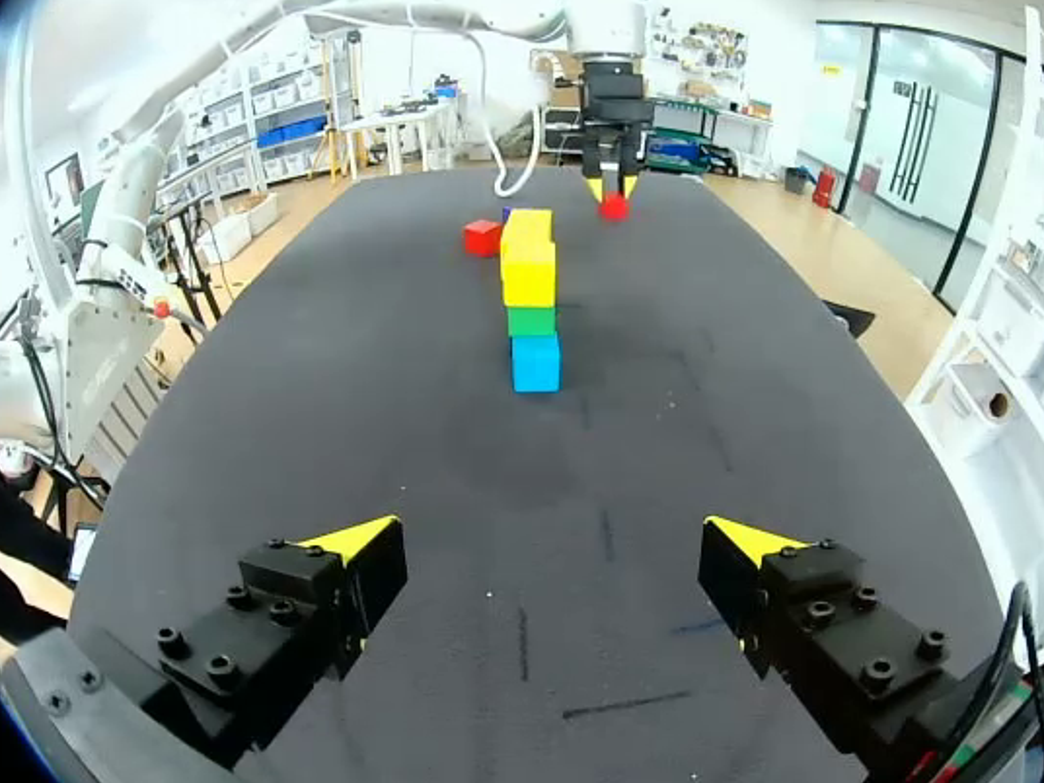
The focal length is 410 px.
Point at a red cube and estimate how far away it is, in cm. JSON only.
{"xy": [484, 236], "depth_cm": 40.9}
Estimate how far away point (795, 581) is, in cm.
6.2
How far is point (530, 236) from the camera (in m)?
0.250
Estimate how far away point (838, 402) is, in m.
0.282
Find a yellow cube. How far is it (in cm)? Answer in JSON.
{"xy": [530, 261], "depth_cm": 22.9}
